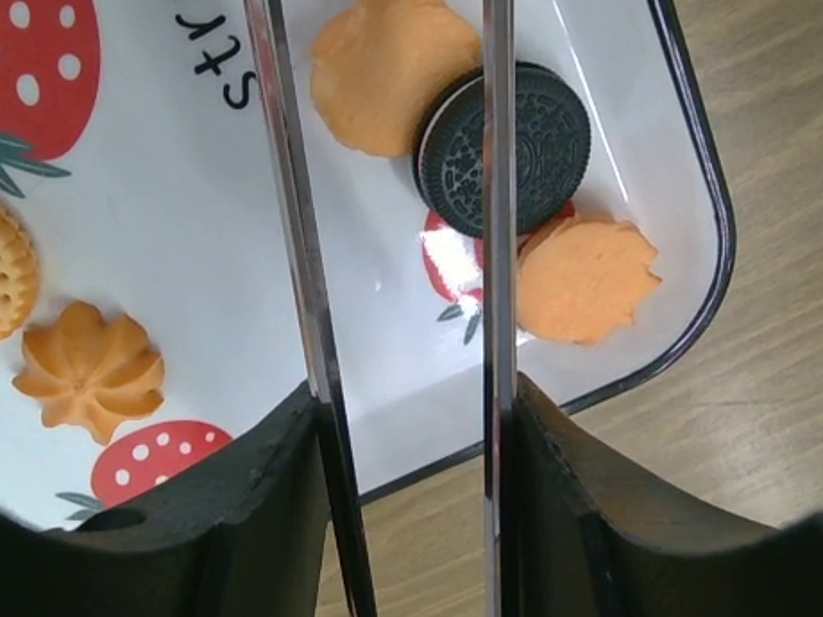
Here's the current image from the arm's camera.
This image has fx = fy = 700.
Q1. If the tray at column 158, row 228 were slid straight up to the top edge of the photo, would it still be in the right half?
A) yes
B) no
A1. B)

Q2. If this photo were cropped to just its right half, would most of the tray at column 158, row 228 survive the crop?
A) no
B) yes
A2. A)

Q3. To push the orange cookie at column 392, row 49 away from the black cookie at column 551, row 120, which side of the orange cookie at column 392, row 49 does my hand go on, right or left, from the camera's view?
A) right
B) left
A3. A)

